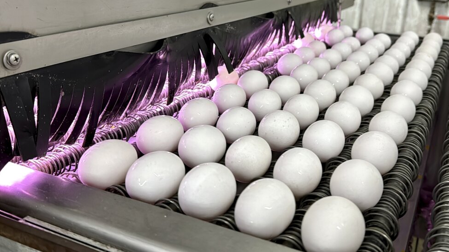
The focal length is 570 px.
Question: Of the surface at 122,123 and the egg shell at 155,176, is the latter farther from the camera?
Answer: No

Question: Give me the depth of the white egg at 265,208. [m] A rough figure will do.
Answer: 0.43

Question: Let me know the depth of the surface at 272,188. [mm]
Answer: 450

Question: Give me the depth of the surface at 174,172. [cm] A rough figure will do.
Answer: 49

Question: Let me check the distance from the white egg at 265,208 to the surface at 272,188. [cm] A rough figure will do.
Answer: 2

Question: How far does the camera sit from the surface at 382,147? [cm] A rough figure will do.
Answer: 53

